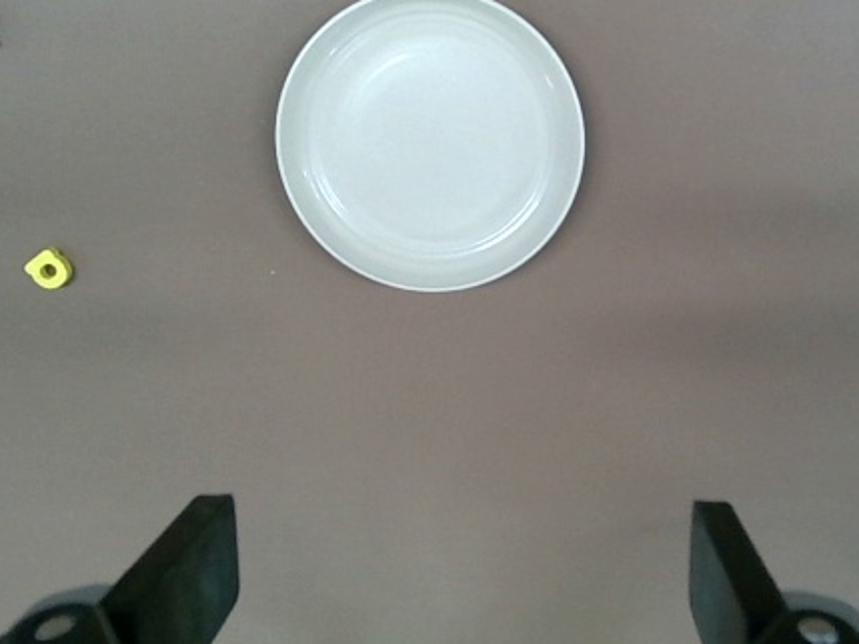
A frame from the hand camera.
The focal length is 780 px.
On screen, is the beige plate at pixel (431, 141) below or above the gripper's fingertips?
Above
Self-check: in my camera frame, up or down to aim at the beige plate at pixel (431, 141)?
Up
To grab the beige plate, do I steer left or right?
Left
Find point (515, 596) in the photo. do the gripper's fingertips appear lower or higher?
Higher
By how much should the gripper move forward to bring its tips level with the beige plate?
36.6 cm
